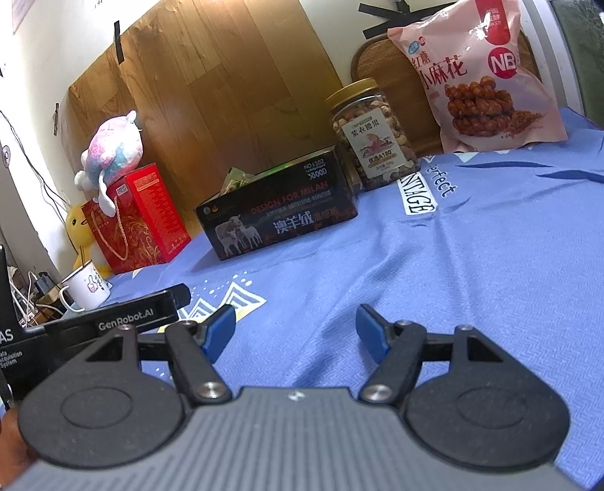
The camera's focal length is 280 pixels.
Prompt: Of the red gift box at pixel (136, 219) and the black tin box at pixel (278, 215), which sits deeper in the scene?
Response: the red gift box

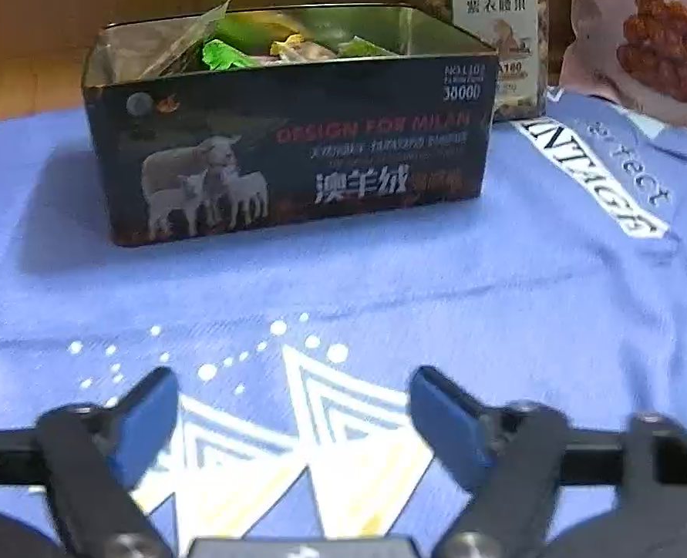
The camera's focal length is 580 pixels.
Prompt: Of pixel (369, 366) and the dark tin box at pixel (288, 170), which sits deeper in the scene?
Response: the dark tin box at pixel (288, 170)

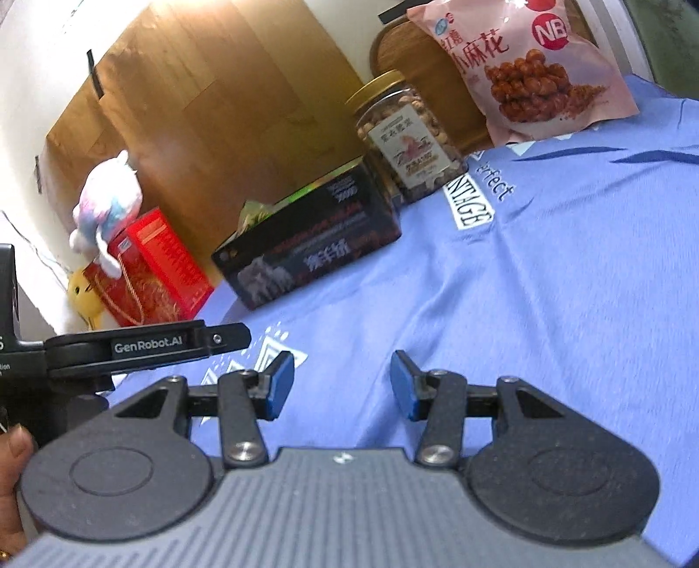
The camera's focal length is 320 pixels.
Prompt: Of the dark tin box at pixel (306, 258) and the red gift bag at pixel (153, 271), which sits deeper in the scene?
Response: the red gift bag

